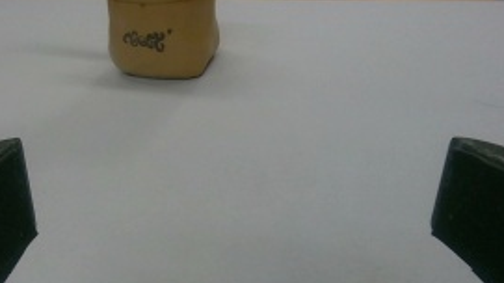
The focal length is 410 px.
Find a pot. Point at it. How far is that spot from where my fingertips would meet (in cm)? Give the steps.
Where the fingertips would meet: pixel (236, 185), depth ≈ 11.2 cm
Pot: pixel (164, 21), depth ≈ 27.4 cm
Ahead = object depth - fingertip depth = 27.4 - 11.2 = 16.2 cm
Right of the fingertips ≈ -3.6 cm
Down from the fingertips ≈ -10.2 cm
Distance = √(ahead² + right² + down²) = √(16.2² + (-3.6)² + (-10.2)²) = 19.5 cm
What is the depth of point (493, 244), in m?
0.08
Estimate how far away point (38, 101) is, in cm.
30.1
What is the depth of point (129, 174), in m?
0.23
